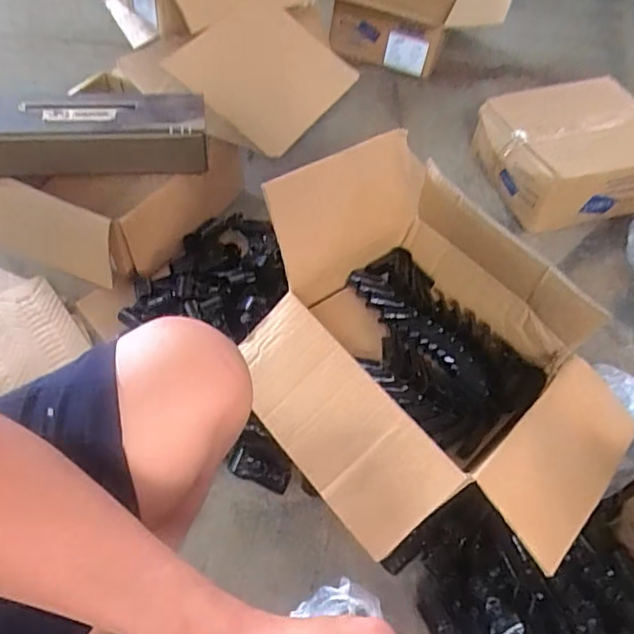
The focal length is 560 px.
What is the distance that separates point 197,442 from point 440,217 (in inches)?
21.34

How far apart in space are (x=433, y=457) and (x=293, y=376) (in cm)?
19.0

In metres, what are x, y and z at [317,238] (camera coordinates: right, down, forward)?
(0.001, -0.108, 0.764)

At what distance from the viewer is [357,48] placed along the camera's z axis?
1428 millimetres

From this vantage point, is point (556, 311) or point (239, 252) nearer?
point (556, 311)

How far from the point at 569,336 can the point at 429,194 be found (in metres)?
0.275

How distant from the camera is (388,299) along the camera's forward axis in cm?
84.7

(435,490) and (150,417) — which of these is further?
(435,490)

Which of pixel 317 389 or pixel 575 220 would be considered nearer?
pixel 317 389

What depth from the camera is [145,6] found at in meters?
1.417

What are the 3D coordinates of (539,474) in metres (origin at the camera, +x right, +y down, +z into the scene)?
(0.266, 0.188, 0.672)

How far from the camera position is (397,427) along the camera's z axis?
0.645 metres

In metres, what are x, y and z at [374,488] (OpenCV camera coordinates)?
(0.065, 0.193, 0.637)

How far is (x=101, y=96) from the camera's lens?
3.126ft

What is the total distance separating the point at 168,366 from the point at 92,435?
7.2 cm

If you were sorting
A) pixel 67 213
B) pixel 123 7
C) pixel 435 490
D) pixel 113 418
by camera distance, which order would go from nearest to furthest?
pixel 113 418 → pixel 435 490 → pixel 67 213 → pixel 123 7

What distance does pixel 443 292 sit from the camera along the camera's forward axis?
2.944 feet

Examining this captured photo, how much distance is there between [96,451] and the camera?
404mm

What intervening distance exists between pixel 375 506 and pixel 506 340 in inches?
14.11

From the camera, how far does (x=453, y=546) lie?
2.291 ft

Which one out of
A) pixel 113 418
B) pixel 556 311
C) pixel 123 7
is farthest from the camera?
pixel 123 7

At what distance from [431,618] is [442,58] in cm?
137.2

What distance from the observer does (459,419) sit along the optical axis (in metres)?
0.741
